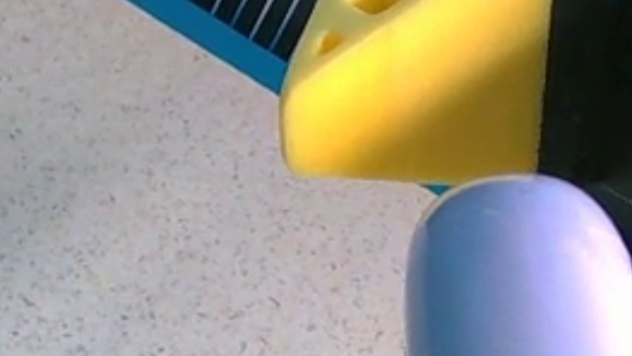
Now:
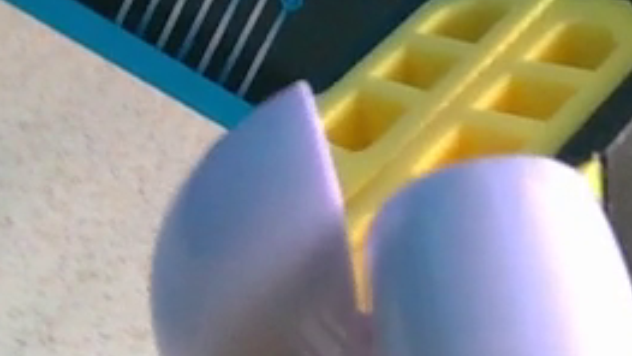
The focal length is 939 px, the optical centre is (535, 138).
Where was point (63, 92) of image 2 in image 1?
[162, 77]
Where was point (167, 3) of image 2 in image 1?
out of view
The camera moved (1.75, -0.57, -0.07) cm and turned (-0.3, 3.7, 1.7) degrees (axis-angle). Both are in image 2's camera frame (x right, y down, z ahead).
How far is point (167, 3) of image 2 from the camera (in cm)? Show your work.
Same point in image 1: out of view, so can't triangulate
Estimated depth ≈ 73.3 cm
